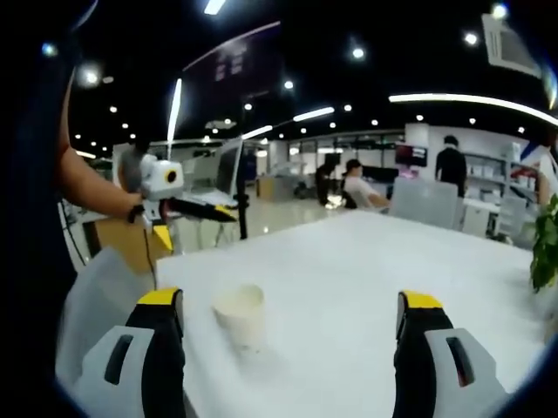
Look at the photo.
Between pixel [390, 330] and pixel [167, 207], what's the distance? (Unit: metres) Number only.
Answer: 0.467
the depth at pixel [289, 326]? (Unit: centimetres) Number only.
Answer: 28.6
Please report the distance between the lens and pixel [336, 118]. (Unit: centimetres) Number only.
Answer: 533.8
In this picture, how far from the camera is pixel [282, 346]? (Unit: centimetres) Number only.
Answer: 24.2
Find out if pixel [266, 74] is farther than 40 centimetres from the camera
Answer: yep
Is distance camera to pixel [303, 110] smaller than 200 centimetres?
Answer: nope
